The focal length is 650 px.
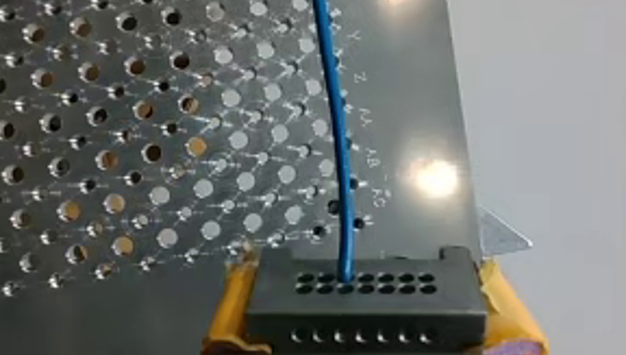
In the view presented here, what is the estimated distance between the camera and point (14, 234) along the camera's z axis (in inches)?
11.87

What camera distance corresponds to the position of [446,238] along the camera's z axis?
325mm

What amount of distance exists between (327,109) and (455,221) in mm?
85

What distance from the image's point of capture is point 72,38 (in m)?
0.303

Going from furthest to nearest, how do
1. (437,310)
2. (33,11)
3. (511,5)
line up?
(511,5) → (33,11) → (437,310)

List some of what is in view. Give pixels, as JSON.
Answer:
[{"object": "blue cable", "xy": [335, 101]}, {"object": "dark grey connector", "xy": [368, 299]}]

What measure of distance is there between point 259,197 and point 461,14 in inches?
5.53

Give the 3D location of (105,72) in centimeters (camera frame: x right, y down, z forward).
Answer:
(-9.4, -4.7, 30.5)

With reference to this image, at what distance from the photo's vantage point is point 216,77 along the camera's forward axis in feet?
1.018

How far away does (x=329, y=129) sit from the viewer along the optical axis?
31.7 centimetres

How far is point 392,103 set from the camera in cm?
32.1

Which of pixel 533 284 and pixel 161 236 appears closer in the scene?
pixel 161 236

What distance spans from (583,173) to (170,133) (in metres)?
0.220

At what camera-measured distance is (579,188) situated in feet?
1.160

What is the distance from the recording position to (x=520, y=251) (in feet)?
1.145

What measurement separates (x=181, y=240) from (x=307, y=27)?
0.384 ft

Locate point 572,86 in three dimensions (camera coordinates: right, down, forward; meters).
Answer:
(0.141, -0.050, 0.350)
